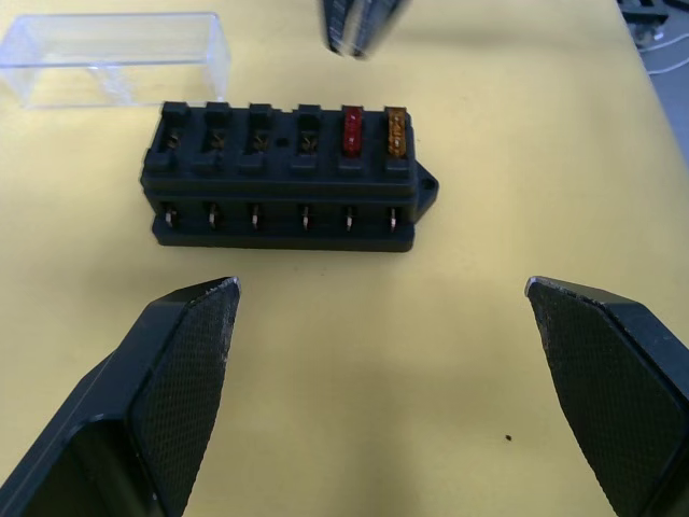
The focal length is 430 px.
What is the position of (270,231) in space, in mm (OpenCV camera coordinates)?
(-24, -9, 145)

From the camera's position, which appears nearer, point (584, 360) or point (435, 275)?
point (584, 360)

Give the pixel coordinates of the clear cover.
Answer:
[113,59]

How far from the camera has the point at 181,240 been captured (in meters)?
0.15

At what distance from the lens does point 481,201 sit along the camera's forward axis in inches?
6.51

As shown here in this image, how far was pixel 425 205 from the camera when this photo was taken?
0.16 metres

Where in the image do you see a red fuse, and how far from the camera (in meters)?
(352, 131), 0.139 meters

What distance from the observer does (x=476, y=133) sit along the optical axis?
185mm

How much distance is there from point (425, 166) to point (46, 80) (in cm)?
18.7

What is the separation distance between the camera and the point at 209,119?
14.8 centimetres

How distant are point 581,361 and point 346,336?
75 mm

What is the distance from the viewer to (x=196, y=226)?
14.8 centimetres

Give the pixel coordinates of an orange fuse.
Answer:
(395, 131)

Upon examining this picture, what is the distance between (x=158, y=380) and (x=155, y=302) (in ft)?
0.06

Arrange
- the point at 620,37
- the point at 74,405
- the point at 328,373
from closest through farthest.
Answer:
the point at 74,405 → the point at 328,373 → the point at 620,37

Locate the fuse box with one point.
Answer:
[285, 178]

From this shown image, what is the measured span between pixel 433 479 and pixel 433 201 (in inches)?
3.71

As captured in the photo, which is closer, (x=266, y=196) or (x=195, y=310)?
(x=195, y=310)

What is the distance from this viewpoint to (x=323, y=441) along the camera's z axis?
0.393 feet

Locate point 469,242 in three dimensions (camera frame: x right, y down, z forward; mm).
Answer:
(47, -6, 156)

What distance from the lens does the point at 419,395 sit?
0.12 m
